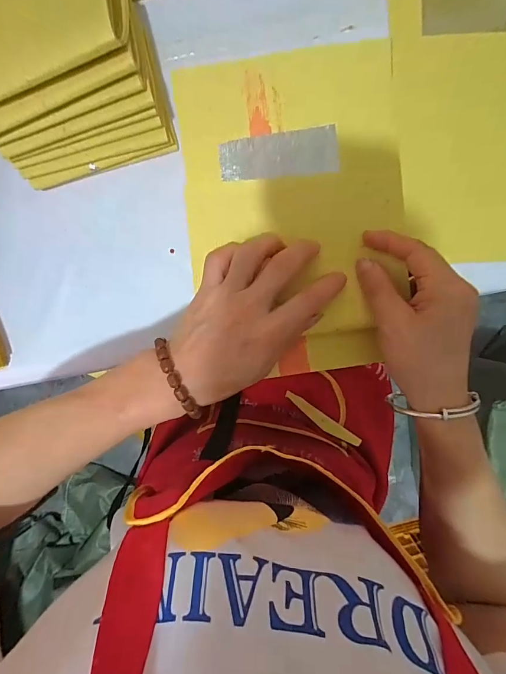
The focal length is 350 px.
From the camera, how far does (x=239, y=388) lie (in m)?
0.239

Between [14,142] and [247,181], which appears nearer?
[247,181]

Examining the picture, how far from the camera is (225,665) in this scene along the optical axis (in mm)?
150

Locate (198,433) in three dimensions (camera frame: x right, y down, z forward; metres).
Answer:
(-0.073, 0.128, 0.471)

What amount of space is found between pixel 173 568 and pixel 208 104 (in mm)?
292

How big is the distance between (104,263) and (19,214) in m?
0.100

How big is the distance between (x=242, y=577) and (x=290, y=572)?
0.080 ft

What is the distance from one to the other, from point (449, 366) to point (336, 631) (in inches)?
6.09

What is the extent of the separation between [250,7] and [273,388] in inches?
18.70

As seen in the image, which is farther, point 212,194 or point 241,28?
point 241,28

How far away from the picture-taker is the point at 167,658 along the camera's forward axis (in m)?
0.149

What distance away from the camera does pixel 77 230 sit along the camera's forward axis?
40.2cm

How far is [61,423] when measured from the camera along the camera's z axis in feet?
0.761

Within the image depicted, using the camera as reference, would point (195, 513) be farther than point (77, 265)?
No

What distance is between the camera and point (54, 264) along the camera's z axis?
1.318 feet

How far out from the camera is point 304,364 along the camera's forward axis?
27.4 centimetres

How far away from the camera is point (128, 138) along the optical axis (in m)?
0.366

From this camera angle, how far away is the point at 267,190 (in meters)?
0.260

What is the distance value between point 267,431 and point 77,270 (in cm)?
29.9

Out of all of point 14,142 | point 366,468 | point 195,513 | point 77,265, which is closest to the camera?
point 195,513

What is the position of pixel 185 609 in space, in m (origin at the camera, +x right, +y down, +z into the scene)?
(-0.031, 0.125, 0.163)

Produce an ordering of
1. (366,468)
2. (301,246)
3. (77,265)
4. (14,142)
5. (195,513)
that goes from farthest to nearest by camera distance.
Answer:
(366,468), (77,265), (14,142), (301,246), (195,513)

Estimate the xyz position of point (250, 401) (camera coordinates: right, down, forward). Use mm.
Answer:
(-4, 94, 517)
